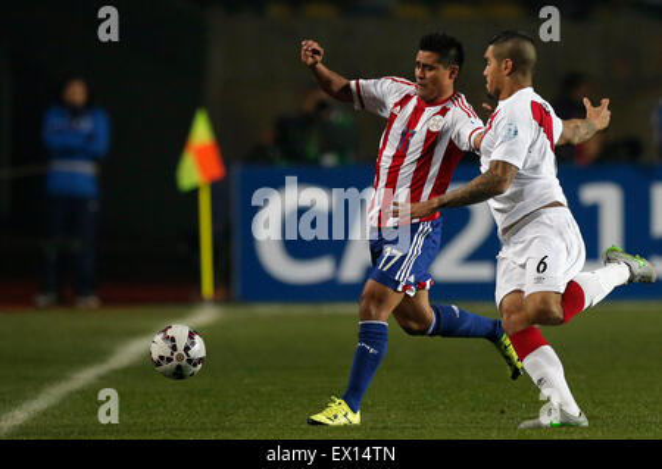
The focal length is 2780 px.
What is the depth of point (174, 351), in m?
14.430
